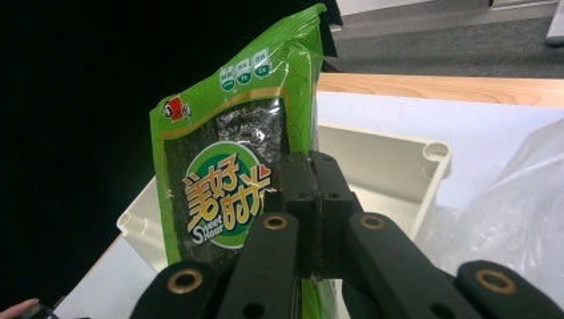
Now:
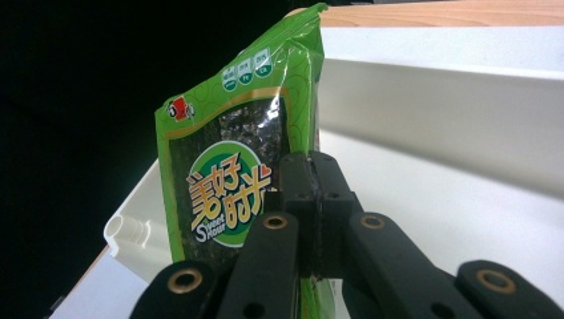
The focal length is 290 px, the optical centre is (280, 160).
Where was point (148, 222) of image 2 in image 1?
[146, 219]
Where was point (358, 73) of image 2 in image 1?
hidden
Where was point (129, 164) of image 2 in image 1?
[119, 194]
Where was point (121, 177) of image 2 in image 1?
[111, 206]
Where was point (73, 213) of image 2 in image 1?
[63, 240]
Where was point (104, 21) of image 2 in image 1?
[107, 71]
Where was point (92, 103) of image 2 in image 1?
[90, 139]
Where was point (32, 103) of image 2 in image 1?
[37, 139]
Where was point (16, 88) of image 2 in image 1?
[25, 126]
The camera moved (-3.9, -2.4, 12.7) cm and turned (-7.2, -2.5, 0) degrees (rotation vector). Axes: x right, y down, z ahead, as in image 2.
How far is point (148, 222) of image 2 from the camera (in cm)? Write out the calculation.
Match in image 1: (146, 219)
Lens distortion: small
With the camera's turn undone = (146, 219) rotated by (7.2, 2.5, 0) degrees = (163, 181)
Shift in y = 181 - 222 = -41 px
Pixels from centre = 181 - 160 = 21 px
Depth = (focal length · move down - pixels from centre · move ahead) / shift = (290 · (-2.4) - 21 · 12.7) / (-41) = (-696 - 266.7) / (-41) = -962.7 / (-41) = 23.5 cm
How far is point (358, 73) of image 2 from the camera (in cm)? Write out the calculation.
Match in image 1: hidden, so can't triangulate
Depth by eye ≈ 19.0 cm
